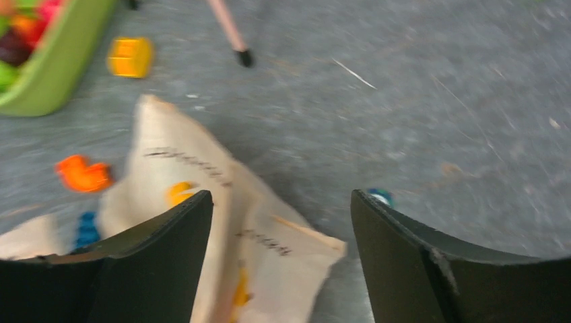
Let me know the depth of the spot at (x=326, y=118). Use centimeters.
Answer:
37.5 cm
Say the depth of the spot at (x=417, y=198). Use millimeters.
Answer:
327 mm
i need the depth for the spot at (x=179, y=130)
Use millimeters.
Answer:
262 mm
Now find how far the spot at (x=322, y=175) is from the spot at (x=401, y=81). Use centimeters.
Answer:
15.8 cm
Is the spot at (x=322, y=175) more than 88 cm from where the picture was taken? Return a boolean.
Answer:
false
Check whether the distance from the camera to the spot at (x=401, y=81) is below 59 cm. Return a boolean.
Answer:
true
